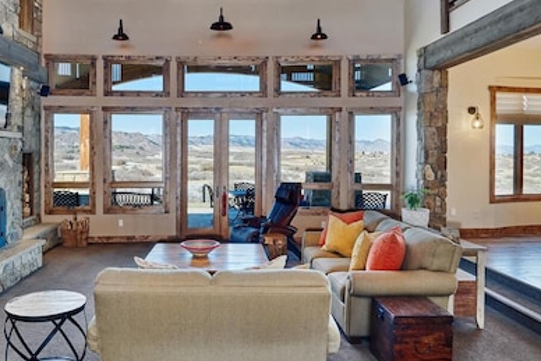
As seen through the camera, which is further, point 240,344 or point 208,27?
point 208,27

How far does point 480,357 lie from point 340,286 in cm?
109

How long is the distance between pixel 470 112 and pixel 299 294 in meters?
5.89

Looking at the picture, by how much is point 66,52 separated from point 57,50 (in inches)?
5.4

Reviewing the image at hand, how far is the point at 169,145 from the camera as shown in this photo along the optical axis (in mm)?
7961

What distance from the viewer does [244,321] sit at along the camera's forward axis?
263cm

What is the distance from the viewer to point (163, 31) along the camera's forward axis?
781 centimetres

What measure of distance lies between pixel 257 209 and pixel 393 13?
13.0 ft

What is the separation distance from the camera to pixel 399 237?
4.07 m

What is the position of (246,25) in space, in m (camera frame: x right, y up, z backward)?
(-0.42, 2.59, -8.00)

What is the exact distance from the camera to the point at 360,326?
3949mm

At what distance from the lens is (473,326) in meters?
4.49

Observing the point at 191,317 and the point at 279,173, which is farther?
the point at 279,173

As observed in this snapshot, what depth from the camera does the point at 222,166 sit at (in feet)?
26.8

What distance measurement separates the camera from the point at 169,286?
8.41 ft

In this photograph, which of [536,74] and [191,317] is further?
[536,74]

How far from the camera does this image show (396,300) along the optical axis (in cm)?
374

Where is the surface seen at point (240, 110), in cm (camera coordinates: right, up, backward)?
(-52, 118, -811)

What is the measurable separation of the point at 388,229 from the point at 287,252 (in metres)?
2.61

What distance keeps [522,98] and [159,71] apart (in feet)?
19.2

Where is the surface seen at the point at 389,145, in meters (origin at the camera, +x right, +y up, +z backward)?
(1.97, 0.60, -8.44)
